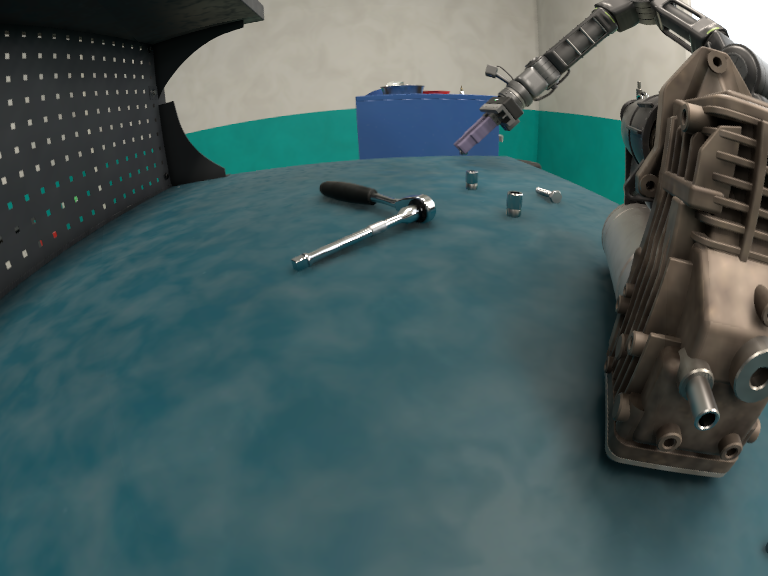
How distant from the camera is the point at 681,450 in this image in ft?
0.311

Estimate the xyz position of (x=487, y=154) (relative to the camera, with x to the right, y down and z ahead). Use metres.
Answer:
(0.340, -0.439, 1.095)

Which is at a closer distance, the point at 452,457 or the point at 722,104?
the point at 722,104

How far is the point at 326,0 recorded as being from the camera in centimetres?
329.8

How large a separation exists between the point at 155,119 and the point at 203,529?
3.137 ft

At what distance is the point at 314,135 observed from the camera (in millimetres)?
4116

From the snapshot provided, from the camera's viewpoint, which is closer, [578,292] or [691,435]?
[691,435]

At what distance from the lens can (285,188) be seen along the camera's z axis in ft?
1.971

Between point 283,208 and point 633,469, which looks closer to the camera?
point 633,469

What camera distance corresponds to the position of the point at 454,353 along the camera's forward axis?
0.626 feet

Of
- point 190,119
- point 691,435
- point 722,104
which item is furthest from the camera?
point 190,119

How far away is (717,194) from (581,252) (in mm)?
237

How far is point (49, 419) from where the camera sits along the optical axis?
0.137 meters

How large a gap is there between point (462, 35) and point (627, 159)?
4591 mm

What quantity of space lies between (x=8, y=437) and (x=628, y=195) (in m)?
0.390

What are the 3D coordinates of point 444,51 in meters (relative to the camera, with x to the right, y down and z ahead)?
(0.739, -2.890, 3.702)

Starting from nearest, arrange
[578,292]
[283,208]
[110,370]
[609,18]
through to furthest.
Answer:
[110,370]
[578,292]
[283,208]
[609,18]

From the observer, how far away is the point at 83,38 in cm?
38.1

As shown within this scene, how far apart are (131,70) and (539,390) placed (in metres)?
0.927

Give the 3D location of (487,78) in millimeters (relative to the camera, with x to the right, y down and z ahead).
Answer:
(1305, -2642, 3882)

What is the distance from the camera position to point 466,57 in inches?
147.45

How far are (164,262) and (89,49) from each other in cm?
53.7

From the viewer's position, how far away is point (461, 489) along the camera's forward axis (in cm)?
11.8
